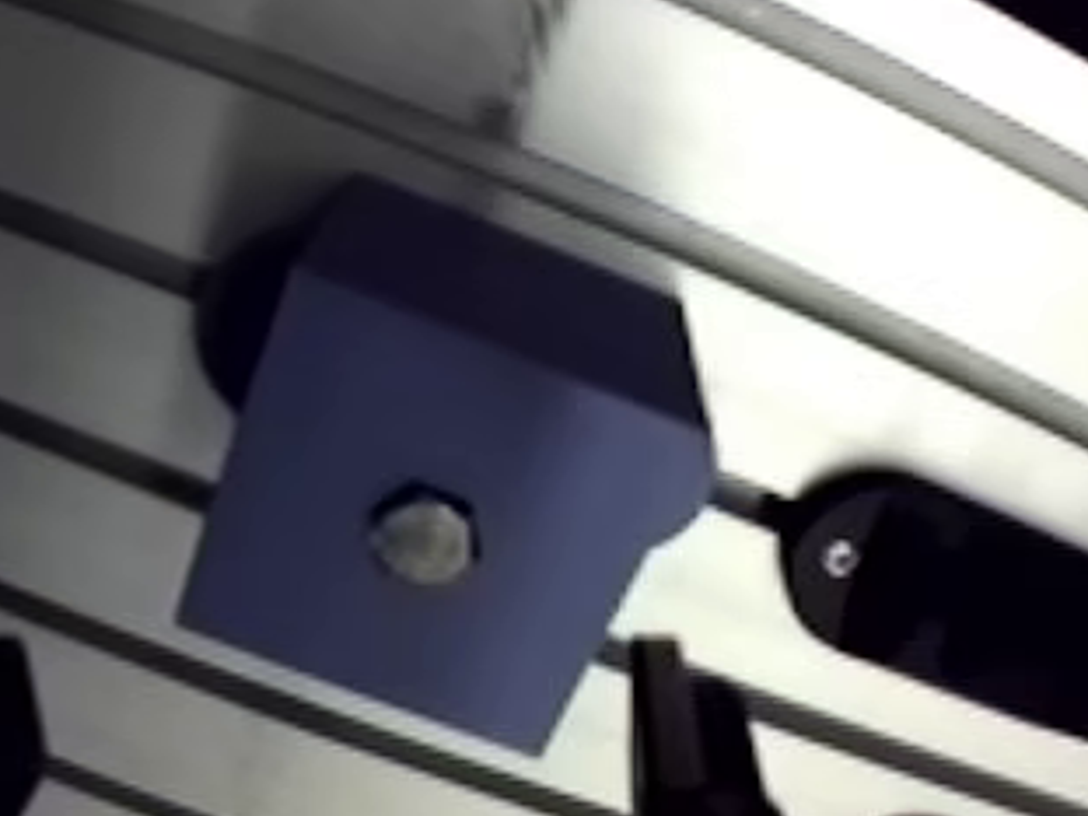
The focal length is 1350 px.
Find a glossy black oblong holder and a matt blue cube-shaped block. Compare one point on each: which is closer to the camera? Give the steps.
Glossy black oblong holder: at (939, 590), depth ≈ 29.5 cm
Matt blue cube-shaped block: at (474, 379), depth ≈ 21.9 cm
Comparison: 21.9 < 29.5
Closer: matt blue cube-shaped block
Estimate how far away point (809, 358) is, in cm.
29.0
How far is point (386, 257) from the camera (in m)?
0.233
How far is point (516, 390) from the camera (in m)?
0.220
